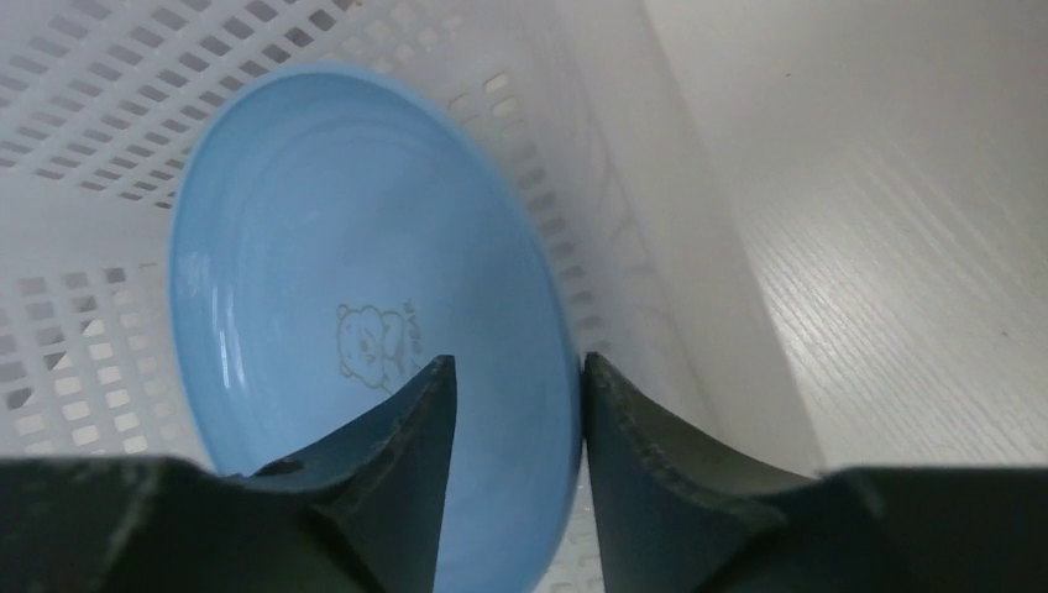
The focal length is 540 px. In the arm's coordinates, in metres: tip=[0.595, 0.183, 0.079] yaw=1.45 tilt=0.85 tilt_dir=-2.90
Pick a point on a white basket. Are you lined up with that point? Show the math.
White basket: at (544, 71)
Going straight down, the gripper lands at: (576, 334)
Error right in the picture ≈ -0.013 m
Error up in the picture ≈ 0.097 m
Picture right, in the arm's axes = (cos(yaw), sin(yaw)) = (cos(1.45), sin(1.45)) = (0.121, 0.993)
Picture up, in the arm's axes = (-sin(yaw), cos(yaw)) = (-0.993, 0.121)
Move = error right * picture right + error up * picture up = -0.013 * (0.121, 0.993) + 0.097 * (-0.993, 0.121) = (-0.098, -0.001) m
New position = tip + move = (0.595, 0.183) + (-0.098, -0.001) = (0.497, 0.182) m
Length of the move = sqrt((-0.098)^2 + (-0.001)^2) = 0.098 m
Lined up (within 0.02 m)? 0.098 >= 0.02, so no
